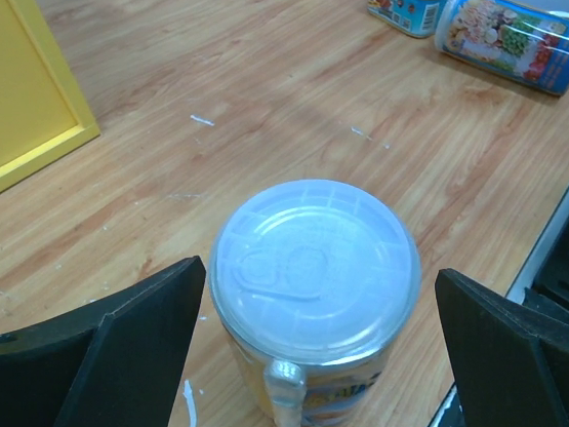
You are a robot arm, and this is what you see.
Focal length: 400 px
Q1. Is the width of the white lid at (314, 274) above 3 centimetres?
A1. yes

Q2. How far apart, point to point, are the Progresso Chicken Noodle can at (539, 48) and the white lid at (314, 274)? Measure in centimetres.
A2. 38.1 centimetres

